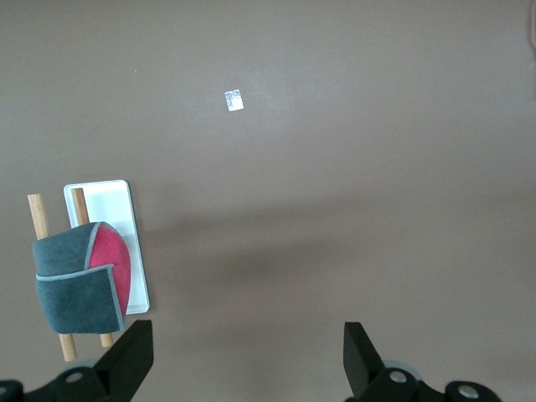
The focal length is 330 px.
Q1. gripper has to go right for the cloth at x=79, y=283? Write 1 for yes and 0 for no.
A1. 0

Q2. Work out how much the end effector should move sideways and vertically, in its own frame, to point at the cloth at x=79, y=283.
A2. 25.0 cm left, then 6.9 cm down

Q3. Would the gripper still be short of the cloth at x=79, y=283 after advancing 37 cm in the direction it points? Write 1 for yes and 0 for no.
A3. 0

